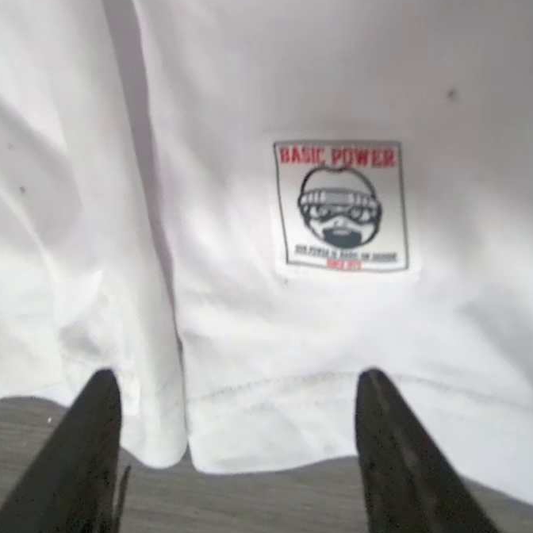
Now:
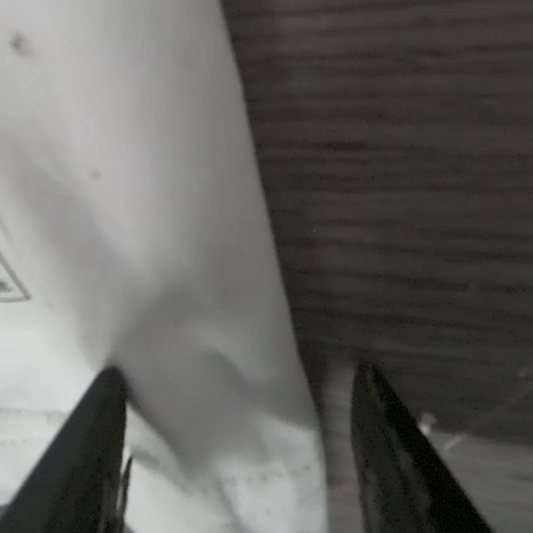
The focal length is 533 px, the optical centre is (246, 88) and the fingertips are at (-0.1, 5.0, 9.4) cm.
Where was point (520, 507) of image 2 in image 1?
out of view
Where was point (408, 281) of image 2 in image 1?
out of view
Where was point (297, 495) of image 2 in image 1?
out of view
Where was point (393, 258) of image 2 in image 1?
out of view
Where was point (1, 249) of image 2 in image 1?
[409, 226]
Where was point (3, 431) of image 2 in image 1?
[338, 391]
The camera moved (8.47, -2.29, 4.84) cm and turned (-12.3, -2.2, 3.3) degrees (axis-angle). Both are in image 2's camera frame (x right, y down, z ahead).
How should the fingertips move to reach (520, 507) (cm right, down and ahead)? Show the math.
Same point in image 1: out of view, so can't triangulate
Depth by eye ≈ 9.4 cm
Right of the camera ≈ 4.9 cm
Down from the camera ≈ 6.9 cm
From the fingertips = (right, down, depth) - fingertips = (4.9, 6.9, 9.4) - (-0.1, 5.0, 9.4) = (5.0, 1.9, 0.0) cm
If I closed now, would that point be between the fingertips? maybe
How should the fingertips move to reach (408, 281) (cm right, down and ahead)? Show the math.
Same point in image 1: out of view, so can't triangulate
Depth by eye ≈ 8.0 cm
Right of the camera ≈ 2.4 cm
Down from the camera ≈ 2.7 cm
From the fingertips = (right, down, depth) - fingertips = (2.4, 2.7, 8.0) - (-0.1, 5.0, 9.4) = (2.5, -2.3, -1.4) cm
If I closed now, would that point be between the fingertips? no
